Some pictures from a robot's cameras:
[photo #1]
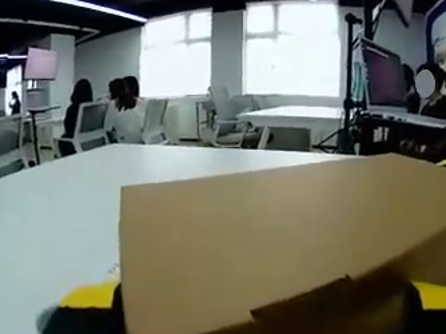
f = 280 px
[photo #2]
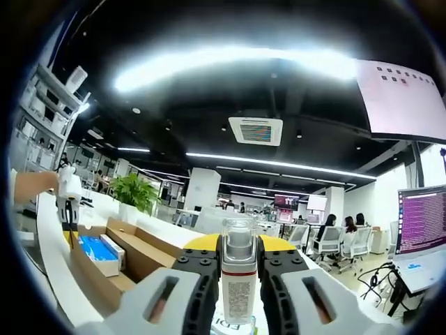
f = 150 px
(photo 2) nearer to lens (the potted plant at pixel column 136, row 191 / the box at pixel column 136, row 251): the box
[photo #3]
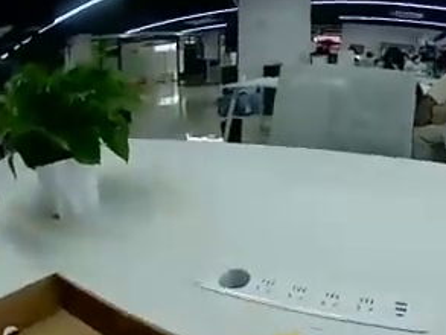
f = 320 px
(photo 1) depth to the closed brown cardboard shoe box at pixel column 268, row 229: 0.14 metres
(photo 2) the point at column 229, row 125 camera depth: 2.98 metres
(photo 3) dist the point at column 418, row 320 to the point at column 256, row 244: 0.26 metres
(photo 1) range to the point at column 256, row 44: 4.74 metres
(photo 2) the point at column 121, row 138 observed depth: 4.16 metres
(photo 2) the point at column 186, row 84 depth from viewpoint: 2.03 metres
